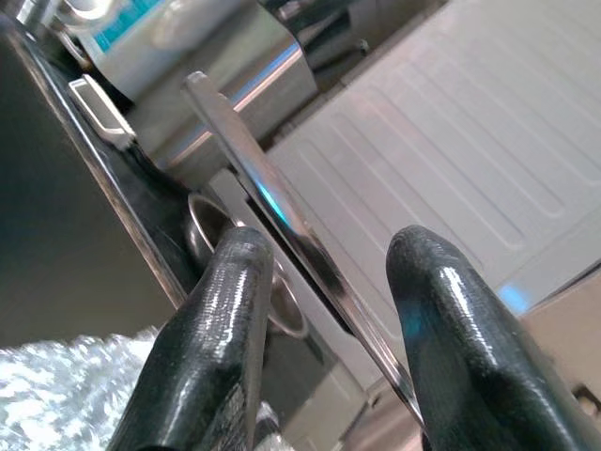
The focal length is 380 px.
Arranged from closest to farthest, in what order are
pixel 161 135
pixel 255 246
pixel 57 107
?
1. pixel 255 246
2. pixel 57 107
3. pixel 161 135

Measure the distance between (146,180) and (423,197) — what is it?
1.587 ft

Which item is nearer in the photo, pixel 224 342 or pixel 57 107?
pixel 224 342

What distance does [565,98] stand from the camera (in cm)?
65.3

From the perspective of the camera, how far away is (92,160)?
33.6 centimetres

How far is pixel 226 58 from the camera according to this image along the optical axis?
1.427 feet

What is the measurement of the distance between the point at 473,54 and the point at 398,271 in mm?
749

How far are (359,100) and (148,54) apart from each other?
1.379 ft

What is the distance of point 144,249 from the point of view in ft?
1.00

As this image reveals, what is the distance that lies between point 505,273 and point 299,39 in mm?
506

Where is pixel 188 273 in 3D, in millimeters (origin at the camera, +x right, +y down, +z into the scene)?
(-101, 47, 325)

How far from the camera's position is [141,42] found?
430 millimetres

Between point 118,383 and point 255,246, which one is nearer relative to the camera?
point 255,246

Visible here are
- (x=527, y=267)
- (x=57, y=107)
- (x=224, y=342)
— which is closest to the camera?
(x=224, y=342)

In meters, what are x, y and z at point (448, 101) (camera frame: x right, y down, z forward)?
(0.271, -0.222, 0.694)

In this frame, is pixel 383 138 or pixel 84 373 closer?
pixel 84 373

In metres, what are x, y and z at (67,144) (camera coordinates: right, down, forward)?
(-0.218, -0.070, 0.341)

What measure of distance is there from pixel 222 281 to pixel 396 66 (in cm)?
75.3

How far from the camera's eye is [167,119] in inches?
16.88

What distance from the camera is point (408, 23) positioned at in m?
0.73

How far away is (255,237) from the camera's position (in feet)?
0.29

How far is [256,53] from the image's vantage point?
432 mm

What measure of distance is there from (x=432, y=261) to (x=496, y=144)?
68.7cm
